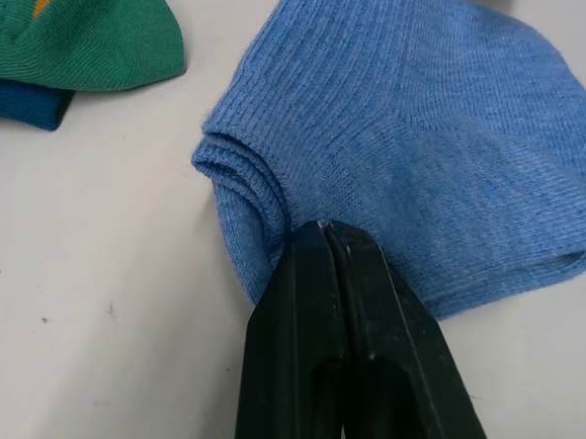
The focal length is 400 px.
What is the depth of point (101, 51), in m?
0.13
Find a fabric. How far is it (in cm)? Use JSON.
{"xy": [391, 107], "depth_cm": 10.8}
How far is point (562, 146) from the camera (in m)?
0.09
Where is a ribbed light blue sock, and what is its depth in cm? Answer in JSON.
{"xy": [30, 104], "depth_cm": 13.2}
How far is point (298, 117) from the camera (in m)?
0.10
